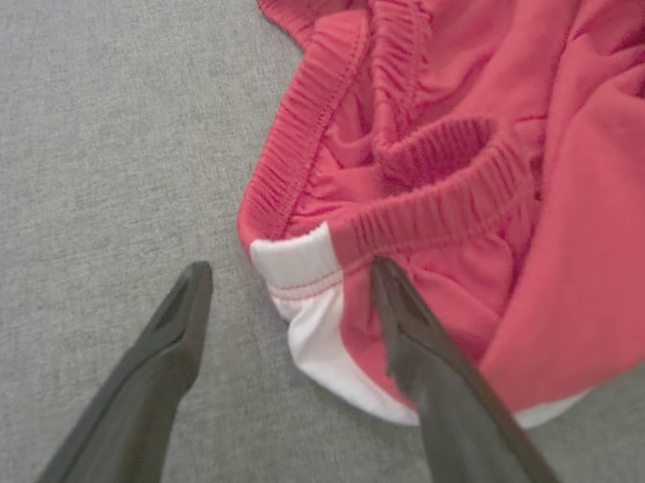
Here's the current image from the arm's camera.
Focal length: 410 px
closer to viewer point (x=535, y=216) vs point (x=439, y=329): Point (x=439, y=329).
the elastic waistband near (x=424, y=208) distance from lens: 100 mm.
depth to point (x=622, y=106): 110 mm.
